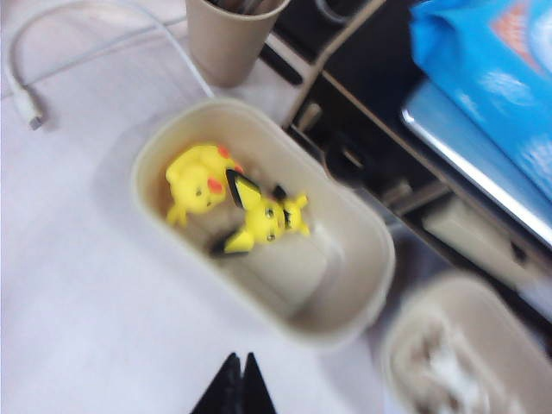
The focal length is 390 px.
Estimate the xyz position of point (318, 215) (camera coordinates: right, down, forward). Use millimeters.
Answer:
(30, 8, 312)

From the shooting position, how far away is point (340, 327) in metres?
0.25

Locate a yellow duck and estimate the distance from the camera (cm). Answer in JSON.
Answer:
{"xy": [199, 183], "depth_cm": 26.2}

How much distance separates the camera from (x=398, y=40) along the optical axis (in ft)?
0.81

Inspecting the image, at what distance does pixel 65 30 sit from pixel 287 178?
0.695 ft

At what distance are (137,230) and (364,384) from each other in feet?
0.66

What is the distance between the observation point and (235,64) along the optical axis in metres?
0.31

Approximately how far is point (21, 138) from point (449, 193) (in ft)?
0.98

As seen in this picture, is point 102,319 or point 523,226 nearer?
point 523,226

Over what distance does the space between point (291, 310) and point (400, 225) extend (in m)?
0.12

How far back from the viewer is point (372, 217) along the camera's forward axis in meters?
0.28

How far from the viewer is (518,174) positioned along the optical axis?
232mm

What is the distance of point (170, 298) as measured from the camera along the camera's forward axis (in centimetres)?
27.5

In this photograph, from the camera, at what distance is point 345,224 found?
29.9 centimetres

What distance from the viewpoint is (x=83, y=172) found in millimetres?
284

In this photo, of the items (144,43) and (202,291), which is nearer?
(202,291)

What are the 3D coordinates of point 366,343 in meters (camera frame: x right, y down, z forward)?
(0.066, 0.106, 0.303)
